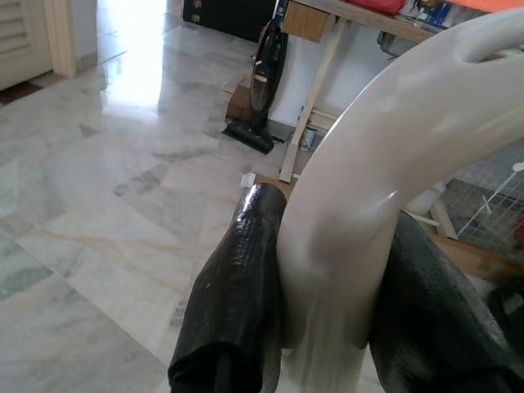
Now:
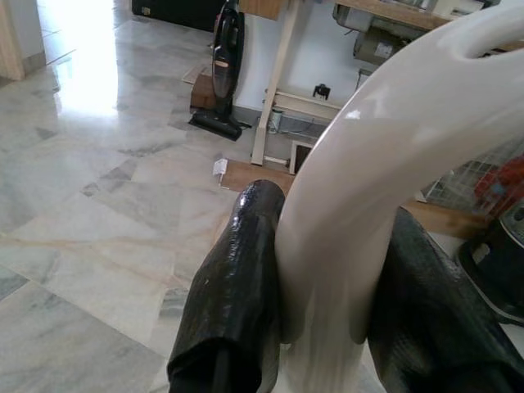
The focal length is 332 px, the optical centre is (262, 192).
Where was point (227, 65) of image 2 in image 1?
[266, 80]
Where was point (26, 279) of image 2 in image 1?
[51, 271]
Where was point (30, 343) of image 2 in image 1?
[47, 335]
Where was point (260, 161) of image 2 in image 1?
[288, 179]
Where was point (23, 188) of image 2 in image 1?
[60, 182]
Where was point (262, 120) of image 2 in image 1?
[295, 137]
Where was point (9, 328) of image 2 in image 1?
[30, 317]
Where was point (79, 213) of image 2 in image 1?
[108, 212]
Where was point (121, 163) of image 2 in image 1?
[153, 166]
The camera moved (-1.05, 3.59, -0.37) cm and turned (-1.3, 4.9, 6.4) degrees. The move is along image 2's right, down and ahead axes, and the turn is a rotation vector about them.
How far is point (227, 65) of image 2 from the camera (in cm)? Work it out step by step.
Match in image 1: (266, 80)
Lens distortion: small
With the camera's turn undone = (266, 80) rotated by (1.3, -4.9, -6.4) degrees = (224, 73)
Disparity in y = 73 − 65 = 8 px, too small to triangulate
Estimated depth ≈ 140.3 cm
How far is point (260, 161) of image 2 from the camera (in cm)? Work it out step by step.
Match in image 1: (288, 179)
Lens distortion: small
With the camera's turn undone = (288, 179) rotated by (1.3, -4.9, -6.4) degrees = (258, 170)
Disparity in y = 170 − 161 = 9 px, too small to triangulate
Estimated depth ≈ 130.4 cm
